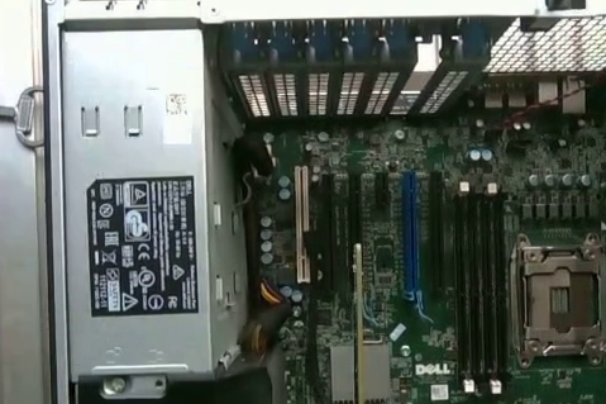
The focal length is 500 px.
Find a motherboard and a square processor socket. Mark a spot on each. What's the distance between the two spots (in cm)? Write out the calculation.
Motherboard: at (511, 238), depth ≈ 38.4 cm
Square processor socket: at (559, 289), depth ≈ 38.2 cm
Offset across the image ≈ 5.4 cm
Depth offset = 38.4 - 38.2 = 0.2 cm
Straight-line distance = sqrt(offset across the image^2 + depth offset^2) = sqrt(5.4^2 + 0.2^2) = 5.4 cm
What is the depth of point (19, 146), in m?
0.389
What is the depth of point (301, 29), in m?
0.262
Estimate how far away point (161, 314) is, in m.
0.233
